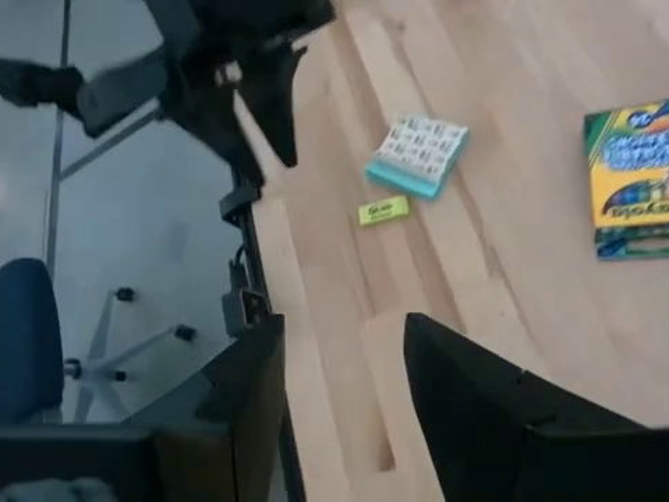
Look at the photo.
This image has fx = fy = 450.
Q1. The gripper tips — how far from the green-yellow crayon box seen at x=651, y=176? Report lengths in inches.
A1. ~13.2 inches

